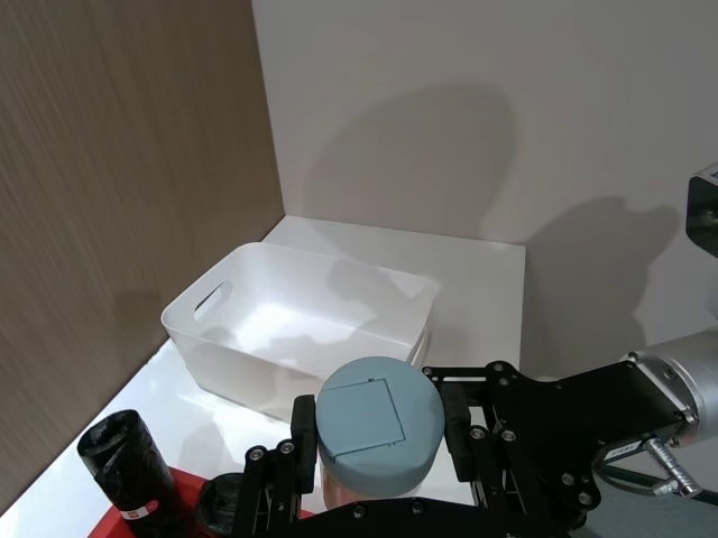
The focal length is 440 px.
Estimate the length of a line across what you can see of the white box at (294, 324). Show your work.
Real size ≈ 21.9 cm
Edges: (276, 415), (309, 252)
Size in pixels = √((309 − 276)² + (415 − 252)²) = 166 px
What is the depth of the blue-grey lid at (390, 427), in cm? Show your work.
Real size ≈ 4.9 cm
Edges: (318, 427), (443, 427)
Size in pixels = 443 − 318 = 125 px
Distance from the camera = focal length × real size / size in pixels = 440 × 4.9 / 125 = 17.2 cm
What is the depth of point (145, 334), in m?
0.616
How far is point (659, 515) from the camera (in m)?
1.037
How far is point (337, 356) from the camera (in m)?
0.613
